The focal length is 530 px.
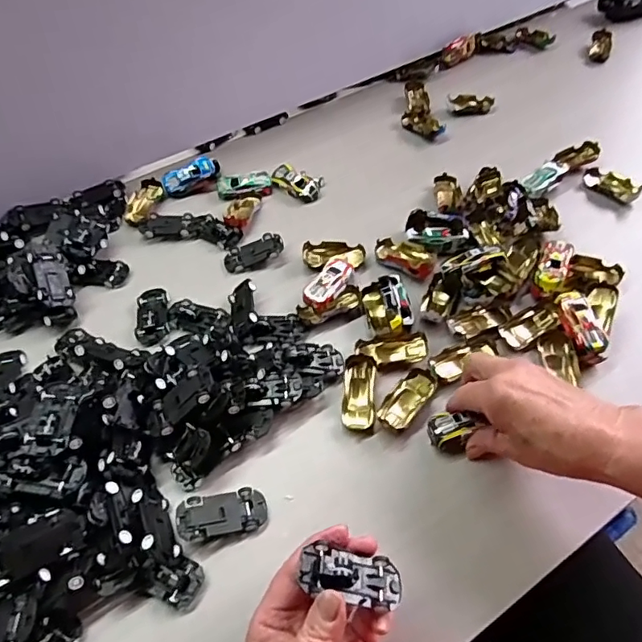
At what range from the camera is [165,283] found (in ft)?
1.78

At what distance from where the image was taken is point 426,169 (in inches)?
25.15

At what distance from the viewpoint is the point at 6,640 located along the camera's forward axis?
0.32 meters

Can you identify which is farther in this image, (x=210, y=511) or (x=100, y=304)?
(x=100, y=304)

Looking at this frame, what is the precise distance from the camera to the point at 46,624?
34.9 cm

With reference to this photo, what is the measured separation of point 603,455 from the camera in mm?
325

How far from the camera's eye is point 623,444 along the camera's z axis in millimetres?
320

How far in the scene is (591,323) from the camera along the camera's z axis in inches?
18.40

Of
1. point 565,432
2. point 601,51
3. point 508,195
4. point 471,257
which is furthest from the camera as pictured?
point 601,51

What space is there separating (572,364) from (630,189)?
0.837 ft

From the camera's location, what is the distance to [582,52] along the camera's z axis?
0.78 meters

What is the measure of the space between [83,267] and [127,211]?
0.323ft

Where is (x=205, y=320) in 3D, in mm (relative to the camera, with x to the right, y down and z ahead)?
(-110, 0, 504)

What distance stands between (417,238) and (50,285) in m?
0.36

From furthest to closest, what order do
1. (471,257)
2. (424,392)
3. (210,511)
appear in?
(471,257)
(424,392)
(210,511)

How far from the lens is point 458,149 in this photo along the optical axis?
26.18 inches

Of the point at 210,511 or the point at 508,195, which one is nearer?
the point at 210,511

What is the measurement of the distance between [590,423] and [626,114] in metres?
0.66

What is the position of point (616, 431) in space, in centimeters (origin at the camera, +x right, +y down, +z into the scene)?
(18.3, 6.9, 32.8)

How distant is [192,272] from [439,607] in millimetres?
379

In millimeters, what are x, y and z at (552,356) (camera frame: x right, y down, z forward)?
(206, 32, 471)

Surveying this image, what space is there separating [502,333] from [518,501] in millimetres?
146

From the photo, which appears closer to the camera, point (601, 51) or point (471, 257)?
point (471, 257)
